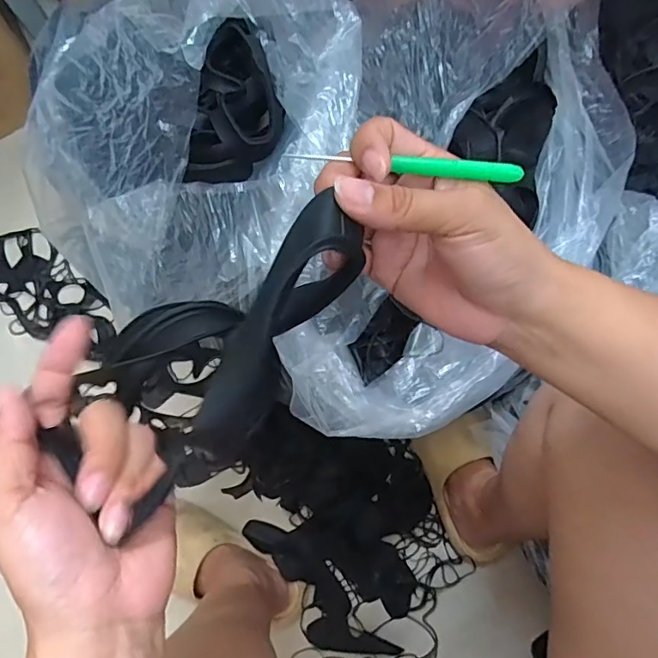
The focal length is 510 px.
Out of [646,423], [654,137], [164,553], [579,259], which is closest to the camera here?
[164,553]

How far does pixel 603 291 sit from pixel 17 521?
0.927 ft

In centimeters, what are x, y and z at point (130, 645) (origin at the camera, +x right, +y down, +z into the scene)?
(-8.5, 13.6, 21.9)

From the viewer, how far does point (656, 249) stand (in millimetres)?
613

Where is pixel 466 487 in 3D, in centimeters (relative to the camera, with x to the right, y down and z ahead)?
(18.2, 21.0, 67.6)

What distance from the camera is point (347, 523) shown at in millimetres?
746

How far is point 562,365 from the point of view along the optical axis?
10.41 inches

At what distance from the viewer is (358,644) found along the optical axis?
72.9 centimetres

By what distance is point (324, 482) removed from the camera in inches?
29.25

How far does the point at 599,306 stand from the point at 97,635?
0.879 ft

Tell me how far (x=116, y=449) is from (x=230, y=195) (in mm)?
349

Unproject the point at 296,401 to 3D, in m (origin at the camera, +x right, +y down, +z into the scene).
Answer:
(-0.030, 0.067, 0.468)

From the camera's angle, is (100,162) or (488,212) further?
(100,162)

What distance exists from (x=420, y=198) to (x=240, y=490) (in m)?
0.65

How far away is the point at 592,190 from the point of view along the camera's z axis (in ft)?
1.96

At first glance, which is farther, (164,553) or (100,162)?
(100,162)

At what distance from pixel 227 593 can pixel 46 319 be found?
0.51 meters

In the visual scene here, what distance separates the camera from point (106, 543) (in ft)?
0.74

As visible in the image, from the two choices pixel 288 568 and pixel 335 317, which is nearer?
pixel 335 317

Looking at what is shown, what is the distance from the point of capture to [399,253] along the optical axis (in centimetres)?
27.9

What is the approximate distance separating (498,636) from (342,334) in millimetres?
525

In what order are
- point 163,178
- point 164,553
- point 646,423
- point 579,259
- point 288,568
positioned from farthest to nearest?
1. point 288,568
2. point 579,259
3. point 163,178
4. point 646,423
5. point 164,553

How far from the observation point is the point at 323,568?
0.74 metres
